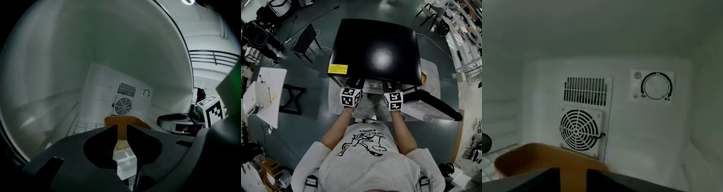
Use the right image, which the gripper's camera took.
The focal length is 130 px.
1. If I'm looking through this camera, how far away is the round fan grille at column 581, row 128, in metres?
Depth: 0.232 metres.
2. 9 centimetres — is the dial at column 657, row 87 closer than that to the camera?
nope
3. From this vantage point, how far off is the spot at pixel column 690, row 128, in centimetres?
The spot at pixel column 690, row 128 sits about 16.6 centimetres away.
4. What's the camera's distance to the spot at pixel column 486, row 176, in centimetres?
Depth: 14.9 centimetres.
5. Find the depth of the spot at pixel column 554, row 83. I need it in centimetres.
The spot at pixel column 554, row 83 sits about 26.8 centimetres away.
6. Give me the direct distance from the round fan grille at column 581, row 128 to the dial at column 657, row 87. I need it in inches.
I get 5.6 inches.
